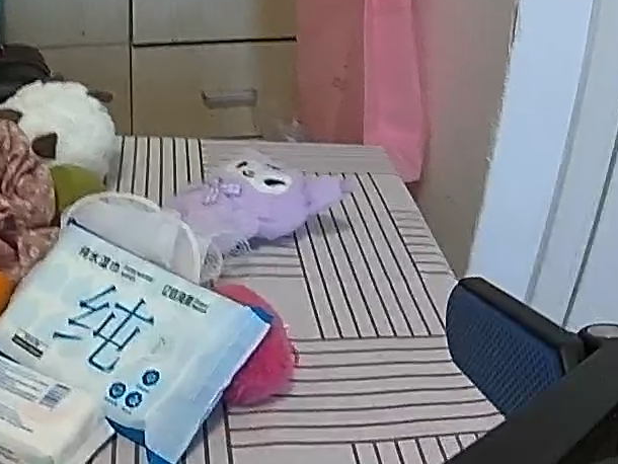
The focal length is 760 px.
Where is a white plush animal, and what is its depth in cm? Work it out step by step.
Pixel: (68, 119)
Endpoints: (27, 86), (113, 161)
Apparent span = sqrt((113 - 27)**2 + (161 - 86)**2) = 114 px
True span ~ 7.9 cm
Distance from the camera = focal length * true span / apparent span = 760 * 7.9 / 114 = 52.7 cm
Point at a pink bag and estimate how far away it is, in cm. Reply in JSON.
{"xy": [362, 58], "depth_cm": 89.5}
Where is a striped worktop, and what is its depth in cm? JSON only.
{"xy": [352, 331], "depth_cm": 39.4}
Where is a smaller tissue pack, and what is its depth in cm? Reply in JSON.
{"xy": [17, 407], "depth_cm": 29.9}
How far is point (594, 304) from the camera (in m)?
0.816
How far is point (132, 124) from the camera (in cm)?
137.4
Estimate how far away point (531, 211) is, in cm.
76.9
